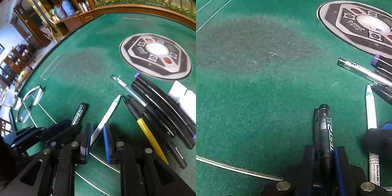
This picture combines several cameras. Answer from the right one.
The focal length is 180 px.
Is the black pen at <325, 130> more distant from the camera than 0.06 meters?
yes
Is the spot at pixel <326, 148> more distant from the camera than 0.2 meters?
no
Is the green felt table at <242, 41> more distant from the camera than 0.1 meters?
yes
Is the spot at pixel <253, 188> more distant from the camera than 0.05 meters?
yes
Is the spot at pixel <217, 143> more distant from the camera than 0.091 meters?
yes
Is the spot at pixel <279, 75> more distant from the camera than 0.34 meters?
no
